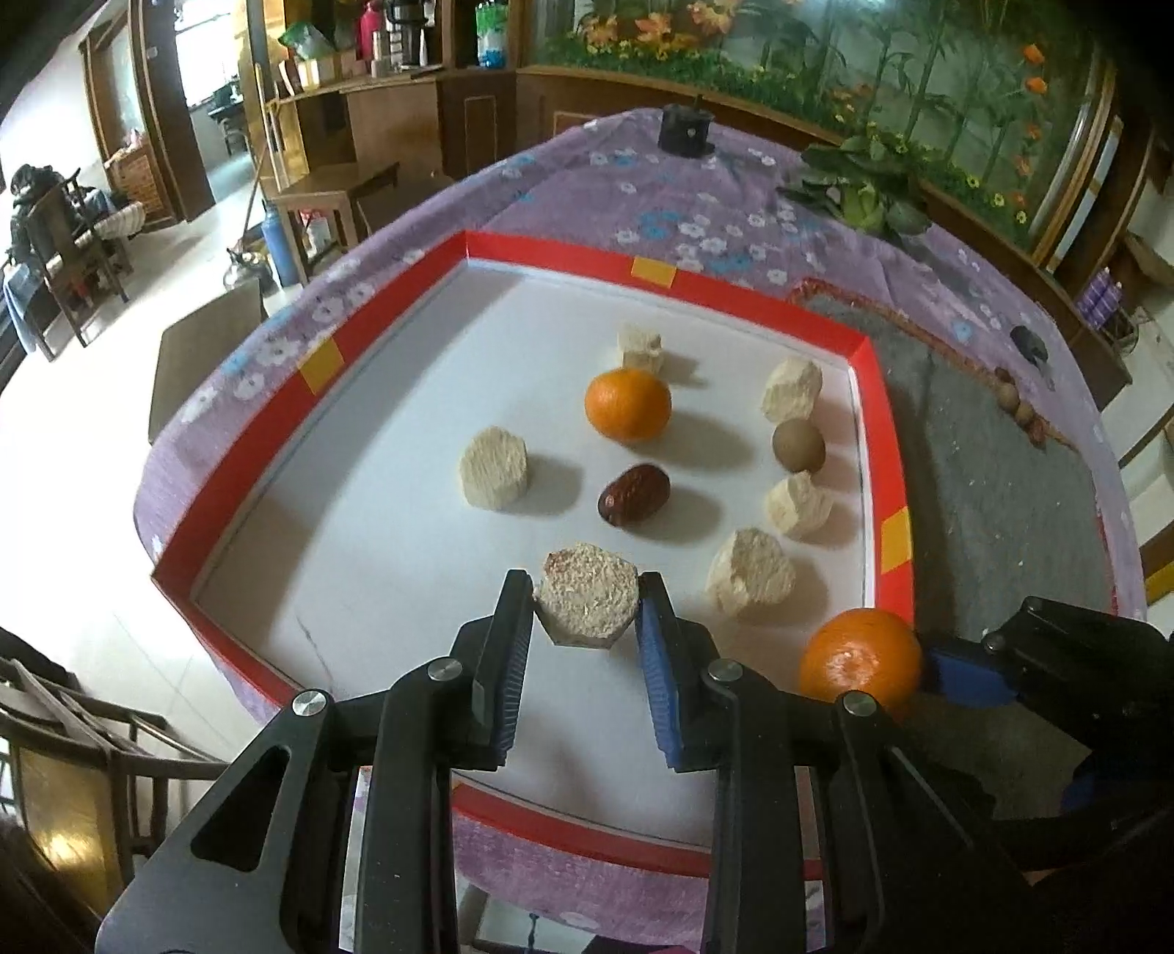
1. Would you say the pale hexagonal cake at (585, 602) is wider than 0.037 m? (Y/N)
N
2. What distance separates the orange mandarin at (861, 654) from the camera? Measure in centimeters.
8.9 cm
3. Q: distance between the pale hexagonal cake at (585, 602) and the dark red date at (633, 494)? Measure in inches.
2.2 in
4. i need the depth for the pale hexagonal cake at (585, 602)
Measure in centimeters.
10.7 cm
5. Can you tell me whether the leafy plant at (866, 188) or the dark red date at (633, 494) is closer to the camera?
the dark red date
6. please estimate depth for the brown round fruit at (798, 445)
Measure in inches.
6.8 in
